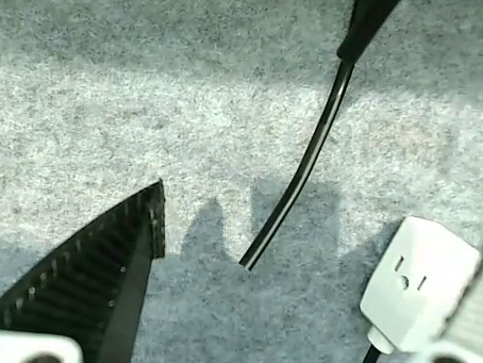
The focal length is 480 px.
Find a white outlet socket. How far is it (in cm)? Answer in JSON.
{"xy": [414, 283], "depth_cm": 19.1}
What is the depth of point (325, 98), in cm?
19.0
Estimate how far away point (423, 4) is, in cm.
18.1
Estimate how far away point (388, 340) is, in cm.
19.7
